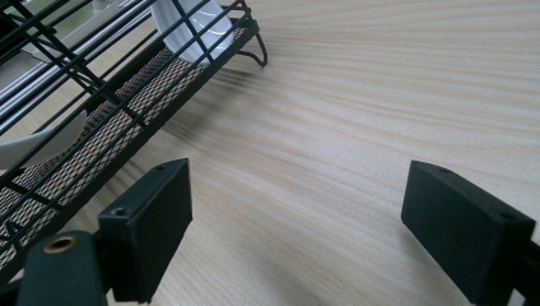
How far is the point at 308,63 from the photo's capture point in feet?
0.61

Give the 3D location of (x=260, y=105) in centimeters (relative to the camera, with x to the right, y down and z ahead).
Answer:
(-0.6, -3.0, 17.8)

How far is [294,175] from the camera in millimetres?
137

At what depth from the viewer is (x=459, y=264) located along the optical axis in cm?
6.8

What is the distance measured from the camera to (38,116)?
0.944ft

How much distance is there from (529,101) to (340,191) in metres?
0.09

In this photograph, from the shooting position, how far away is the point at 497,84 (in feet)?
0.42

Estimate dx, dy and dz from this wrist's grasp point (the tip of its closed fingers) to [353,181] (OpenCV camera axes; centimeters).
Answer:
(2.9, 0.6, 1.2)

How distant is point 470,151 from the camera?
11.4 cm

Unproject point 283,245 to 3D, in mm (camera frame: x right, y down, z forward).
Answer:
(6, 40, 118)

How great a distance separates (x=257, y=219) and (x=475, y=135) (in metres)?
0.10

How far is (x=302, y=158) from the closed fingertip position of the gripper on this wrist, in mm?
31

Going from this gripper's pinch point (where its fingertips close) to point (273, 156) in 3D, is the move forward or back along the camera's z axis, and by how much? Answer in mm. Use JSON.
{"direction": "forward", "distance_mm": 37}

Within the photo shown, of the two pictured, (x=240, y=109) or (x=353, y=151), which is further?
(x=240, y=109)

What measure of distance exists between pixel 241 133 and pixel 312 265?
0.292 ft

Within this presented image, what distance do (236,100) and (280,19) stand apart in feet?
0.30

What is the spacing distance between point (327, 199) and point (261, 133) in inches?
2.35

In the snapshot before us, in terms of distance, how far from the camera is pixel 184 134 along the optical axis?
18.8 centimetres

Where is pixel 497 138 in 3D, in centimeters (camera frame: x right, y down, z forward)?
(9.4, -0.6, 11.3)

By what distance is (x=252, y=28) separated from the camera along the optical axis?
7.50 inches

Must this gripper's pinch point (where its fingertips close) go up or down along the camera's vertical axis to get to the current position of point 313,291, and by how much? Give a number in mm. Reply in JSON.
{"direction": "down", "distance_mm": 46}

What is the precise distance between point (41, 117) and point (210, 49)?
0.23 metres

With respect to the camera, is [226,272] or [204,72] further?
[204,72]

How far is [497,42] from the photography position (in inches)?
5.57
